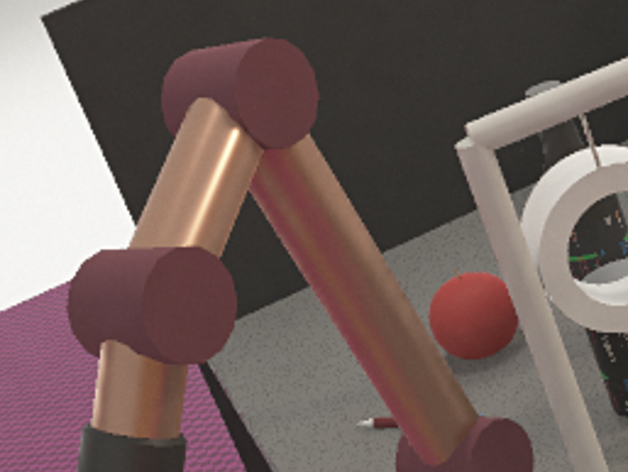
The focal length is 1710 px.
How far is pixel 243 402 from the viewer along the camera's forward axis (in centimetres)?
166.4

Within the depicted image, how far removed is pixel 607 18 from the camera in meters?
1.916

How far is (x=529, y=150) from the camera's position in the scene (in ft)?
6.330

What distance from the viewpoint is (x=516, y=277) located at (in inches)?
42.23

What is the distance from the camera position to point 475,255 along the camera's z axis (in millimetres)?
1796

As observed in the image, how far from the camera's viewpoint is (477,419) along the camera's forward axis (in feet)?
3.730

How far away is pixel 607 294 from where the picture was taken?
3.672ft

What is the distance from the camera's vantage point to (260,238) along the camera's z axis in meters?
1.880

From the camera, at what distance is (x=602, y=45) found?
1.922 metres
